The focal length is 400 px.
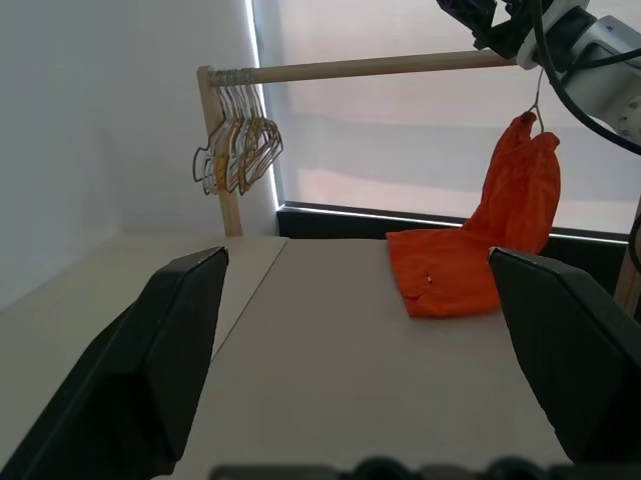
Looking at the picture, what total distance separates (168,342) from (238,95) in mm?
790

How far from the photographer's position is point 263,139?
86.6cm

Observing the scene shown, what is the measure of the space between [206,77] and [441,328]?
63.2 cm

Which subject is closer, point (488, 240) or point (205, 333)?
point (205, 333)

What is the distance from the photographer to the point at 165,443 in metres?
0.07

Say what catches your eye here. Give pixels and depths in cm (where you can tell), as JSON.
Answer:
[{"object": "thin wire hook", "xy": [537, 100]}, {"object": "bright orange shorts", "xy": [446, 275]}, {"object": "rail", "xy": [380, 69], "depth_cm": 69.9}]

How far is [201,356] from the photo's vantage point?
8.5cm

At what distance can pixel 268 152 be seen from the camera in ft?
2.89

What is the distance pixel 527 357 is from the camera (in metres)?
0.09

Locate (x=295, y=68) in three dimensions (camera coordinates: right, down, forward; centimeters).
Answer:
(-4.7, -33.3, 75.7)

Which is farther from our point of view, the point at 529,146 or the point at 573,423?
the point at 529,146

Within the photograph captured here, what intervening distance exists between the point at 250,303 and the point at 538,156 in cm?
50.1

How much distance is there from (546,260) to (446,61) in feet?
2.24

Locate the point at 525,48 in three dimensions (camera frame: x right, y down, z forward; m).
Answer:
(0.163, -0.155, 0.313)

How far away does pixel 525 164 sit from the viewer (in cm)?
63.2

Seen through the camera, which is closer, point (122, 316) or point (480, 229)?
point (122, 316)

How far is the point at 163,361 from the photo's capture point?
6.5 centimetres

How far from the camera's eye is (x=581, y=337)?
0.07 meters
